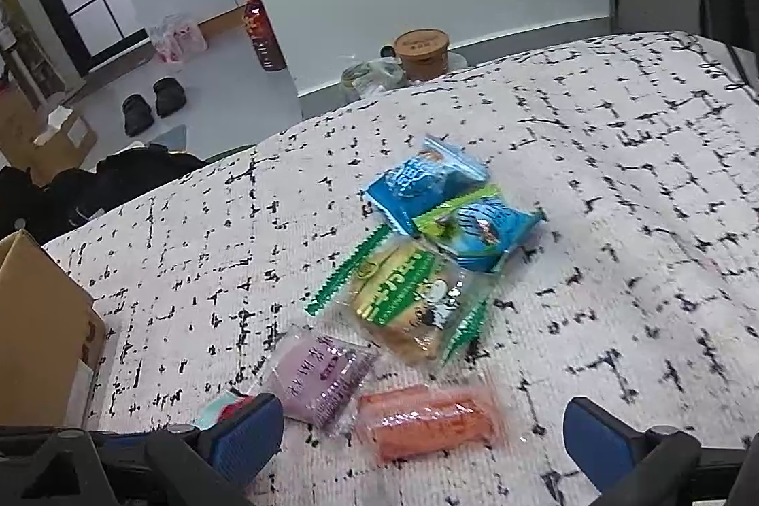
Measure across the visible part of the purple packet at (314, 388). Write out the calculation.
Actual size ≈ 4.2 cm
Edge pixels: (303, 423), (331, 336)
Apparent size = √((331 - 303)² + (423 - 336)²) = 91 px
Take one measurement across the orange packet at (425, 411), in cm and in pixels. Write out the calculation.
Actual size ≈ 2.8 cm
Edge pixels: (421, 386), (432, 454)
Apparent size = √((432 - 421)² + (454 - 386)²) = 69 px
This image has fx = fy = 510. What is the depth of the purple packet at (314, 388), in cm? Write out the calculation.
Depth = focal length × actual size / apparent size = 510 × 4.2 / 91 = 23.5 cm
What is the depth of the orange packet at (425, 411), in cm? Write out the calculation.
Depth = focal length × actual size / apparent size = 510 × 2.8 / 69 = 20.7 cm
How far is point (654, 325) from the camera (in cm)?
19.6
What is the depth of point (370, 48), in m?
1.259
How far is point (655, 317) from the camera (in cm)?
19.6
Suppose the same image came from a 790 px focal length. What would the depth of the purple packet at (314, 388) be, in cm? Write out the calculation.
Depth = focal length × actual size / apparent size = 790 × 4.2 / 91 = 36.5 cm
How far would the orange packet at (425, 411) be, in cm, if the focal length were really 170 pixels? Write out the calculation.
Depth = focal length × actual size / apparent size = 170 × 2.8 / 69 = 6.9 cm
